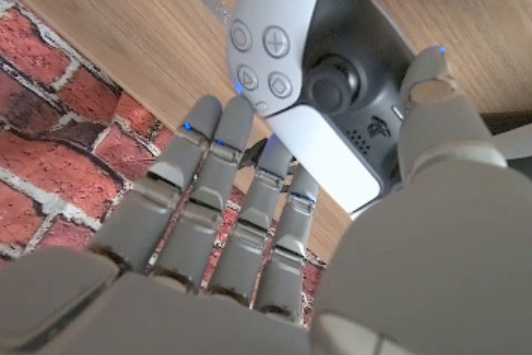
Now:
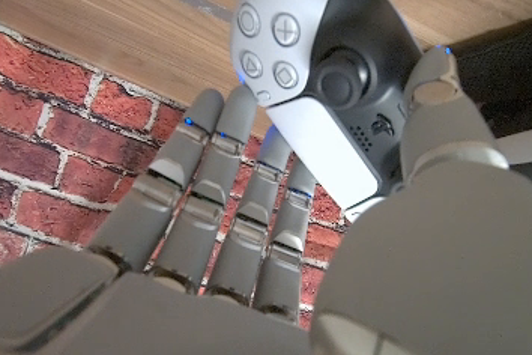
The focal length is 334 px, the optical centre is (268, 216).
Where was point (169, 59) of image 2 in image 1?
[114, 18]
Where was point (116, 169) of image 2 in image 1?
out of view
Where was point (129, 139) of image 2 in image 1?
[27, 90]
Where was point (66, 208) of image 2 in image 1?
out of view
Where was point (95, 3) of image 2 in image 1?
out of view
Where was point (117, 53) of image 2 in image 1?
out of view
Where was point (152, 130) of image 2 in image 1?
[61, 91]
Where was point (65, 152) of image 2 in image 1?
out of view
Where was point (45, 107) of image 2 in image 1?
out of view
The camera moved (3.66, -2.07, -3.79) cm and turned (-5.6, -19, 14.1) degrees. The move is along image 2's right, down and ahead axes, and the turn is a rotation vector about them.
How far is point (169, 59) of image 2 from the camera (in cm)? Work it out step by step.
Match in image 1: (114, 18)
Lens distortion: small, but non-square pixels can throw off triangulation
Depth by eye ≈ 44.6 cm
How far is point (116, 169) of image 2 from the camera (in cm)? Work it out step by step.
Match in image 1: out of view, so can't triangulate
Depth by eye ≈ 57.9 cm
